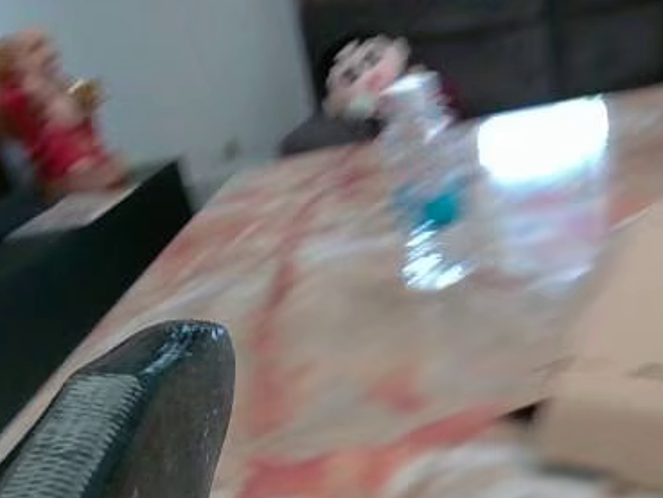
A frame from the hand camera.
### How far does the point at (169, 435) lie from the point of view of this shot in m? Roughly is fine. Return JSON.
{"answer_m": 0.08}

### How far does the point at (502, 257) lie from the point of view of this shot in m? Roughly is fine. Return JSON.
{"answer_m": 0.53}

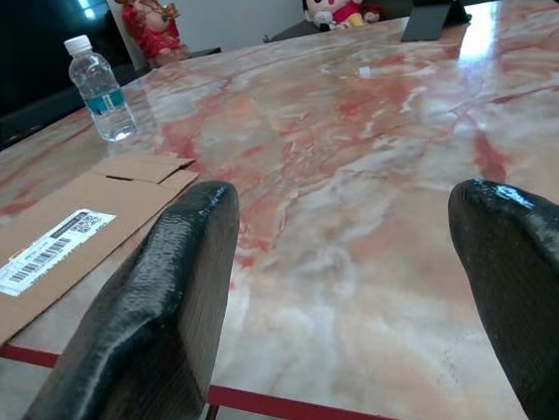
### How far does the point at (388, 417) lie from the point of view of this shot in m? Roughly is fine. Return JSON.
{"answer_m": 0.17}

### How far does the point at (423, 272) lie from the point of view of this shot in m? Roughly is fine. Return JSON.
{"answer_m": 0.23}

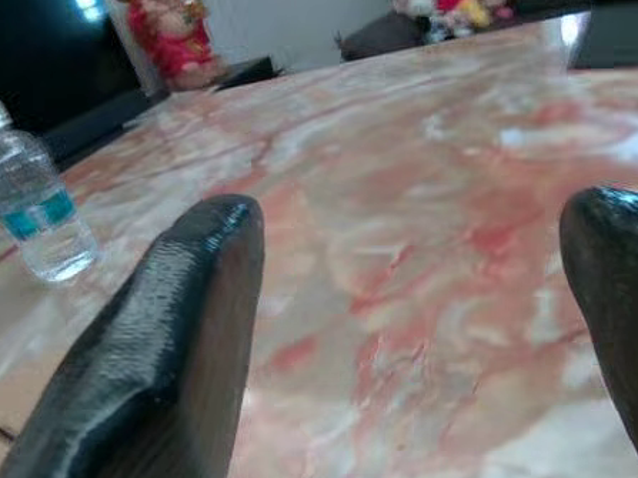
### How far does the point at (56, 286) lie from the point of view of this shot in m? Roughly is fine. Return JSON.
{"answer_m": 0.46}

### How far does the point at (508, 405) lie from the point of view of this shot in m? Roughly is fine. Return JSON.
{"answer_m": 0.22}

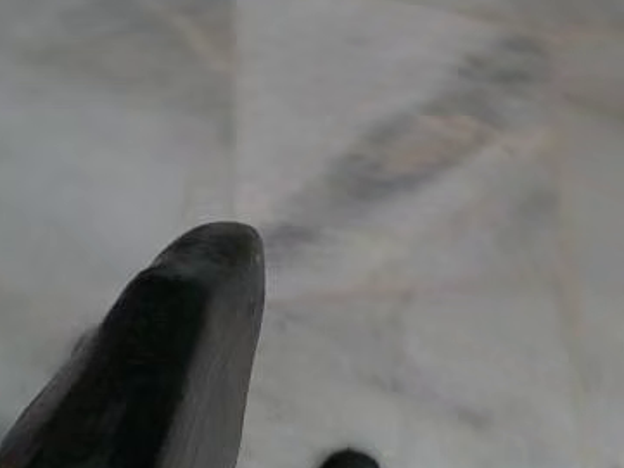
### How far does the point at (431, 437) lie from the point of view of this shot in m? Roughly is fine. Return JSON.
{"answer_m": 0.65}

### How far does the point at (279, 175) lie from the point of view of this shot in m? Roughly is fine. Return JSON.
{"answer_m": 0.73}

